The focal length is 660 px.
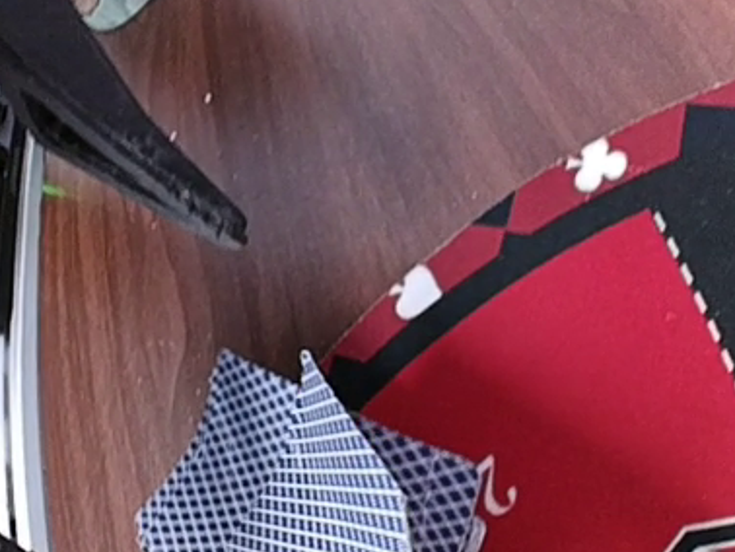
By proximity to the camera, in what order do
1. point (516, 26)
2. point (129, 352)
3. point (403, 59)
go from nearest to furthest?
point (516, 26)
point (403, 59)
point (129, 352)

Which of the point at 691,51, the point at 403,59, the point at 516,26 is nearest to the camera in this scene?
the point at 691,51

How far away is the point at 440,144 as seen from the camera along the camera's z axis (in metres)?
0.196

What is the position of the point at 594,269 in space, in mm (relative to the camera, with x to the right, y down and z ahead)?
(56, -2, 156)

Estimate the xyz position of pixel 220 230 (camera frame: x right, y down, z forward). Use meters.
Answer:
(-0.032, -0.010, 0.143)

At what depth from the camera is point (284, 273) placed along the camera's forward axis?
0.212m

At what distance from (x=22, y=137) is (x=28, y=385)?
16.3 cm

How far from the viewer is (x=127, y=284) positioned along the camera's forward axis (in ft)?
0.839

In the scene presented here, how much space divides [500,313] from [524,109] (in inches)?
2.45

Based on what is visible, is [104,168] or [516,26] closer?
[104,168]

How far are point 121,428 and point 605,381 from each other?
17.4cm

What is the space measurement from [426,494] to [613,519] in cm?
4.5

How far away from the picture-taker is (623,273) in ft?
0.497

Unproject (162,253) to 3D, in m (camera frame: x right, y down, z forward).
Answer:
(-0.080, -0.009, 0.250)

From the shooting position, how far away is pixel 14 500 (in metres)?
0.258

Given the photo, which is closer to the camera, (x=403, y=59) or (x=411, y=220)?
(x=411, y=220)

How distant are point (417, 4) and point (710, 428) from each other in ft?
0.557

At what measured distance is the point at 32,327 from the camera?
11.40 inches

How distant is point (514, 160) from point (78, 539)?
0.690 feet

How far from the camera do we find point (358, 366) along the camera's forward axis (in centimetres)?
18.3

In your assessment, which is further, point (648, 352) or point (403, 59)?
point (403, 59)

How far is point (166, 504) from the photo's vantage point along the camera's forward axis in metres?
0.177

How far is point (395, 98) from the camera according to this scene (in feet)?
0.694
